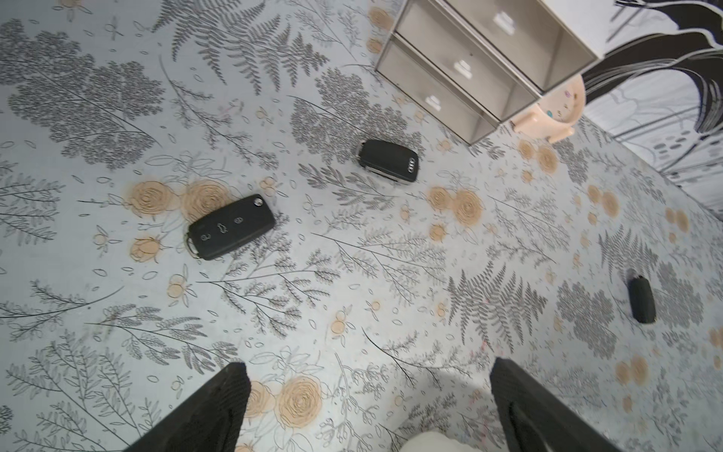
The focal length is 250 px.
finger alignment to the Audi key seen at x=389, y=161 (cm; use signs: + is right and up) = (2.6, 2.6)
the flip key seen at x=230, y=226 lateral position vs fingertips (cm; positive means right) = -11.2
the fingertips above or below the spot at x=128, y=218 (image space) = below
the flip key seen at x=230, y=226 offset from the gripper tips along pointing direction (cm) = 12.6
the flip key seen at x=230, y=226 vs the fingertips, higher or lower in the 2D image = higher
